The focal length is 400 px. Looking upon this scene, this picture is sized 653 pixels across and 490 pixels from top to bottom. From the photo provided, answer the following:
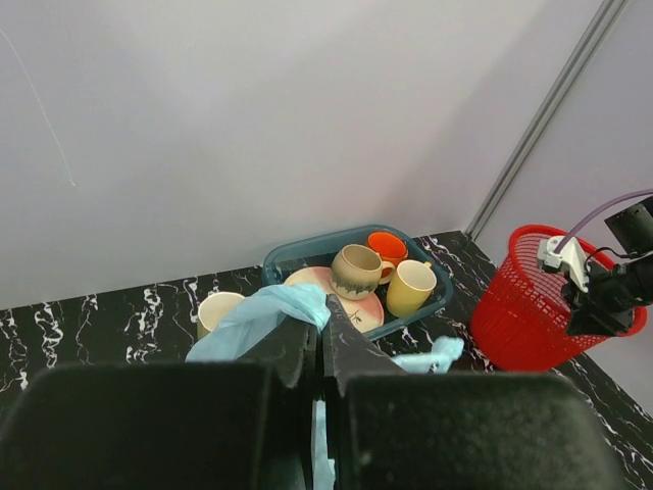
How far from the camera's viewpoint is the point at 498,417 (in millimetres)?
34

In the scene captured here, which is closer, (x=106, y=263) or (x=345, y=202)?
(x=106, y=263)

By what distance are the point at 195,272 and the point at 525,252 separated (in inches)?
27.07

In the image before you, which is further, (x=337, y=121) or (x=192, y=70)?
(x=337, y=121)

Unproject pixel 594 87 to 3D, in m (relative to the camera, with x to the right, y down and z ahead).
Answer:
(0.569, -0.345, 0.840)

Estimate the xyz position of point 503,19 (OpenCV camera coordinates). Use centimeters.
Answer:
(30.9, -40.3, 69.3)

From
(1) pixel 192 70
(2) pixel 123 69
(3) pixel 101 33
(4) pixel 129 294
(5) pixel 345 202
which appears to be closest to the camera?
(3) pixel 101 33

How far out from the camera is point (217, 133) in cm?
59.3

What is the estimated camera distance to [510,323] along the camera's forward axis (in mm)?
719

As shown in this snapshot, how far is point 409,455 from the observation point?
3.2cm

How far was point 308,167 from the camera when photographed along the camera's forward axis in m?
0.72

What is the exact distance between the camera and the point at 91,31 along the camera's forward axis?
1.433 ft

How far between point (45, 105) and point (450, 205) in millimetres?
868

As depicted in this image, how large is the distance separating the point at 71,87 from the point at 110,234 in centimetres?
23.8

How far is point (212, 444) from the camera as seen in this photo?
0.03m

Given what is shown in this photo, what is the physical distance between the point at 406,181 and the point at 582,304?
0.45 m

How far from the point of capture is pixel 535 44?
30.40 inches

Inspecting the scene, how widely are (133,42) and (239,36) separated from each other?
0.13 metres

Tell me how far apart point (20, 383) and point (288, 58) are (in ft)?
1.96

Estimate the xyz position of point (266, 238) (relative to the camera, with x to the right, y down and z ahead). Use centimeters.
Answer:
(-12.3, -2.1, 80.2)

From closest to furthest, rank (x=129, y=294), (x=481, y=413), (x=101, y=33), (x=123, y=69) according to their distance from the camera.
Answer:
(x=481, y=413) → (x=101, y=33) → (x=123, y=69) → (x=129, y=294)

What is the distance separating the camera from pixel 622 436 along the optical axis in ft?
2.41

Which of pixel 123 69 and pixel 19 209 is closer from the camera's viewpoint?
pixel 123 69
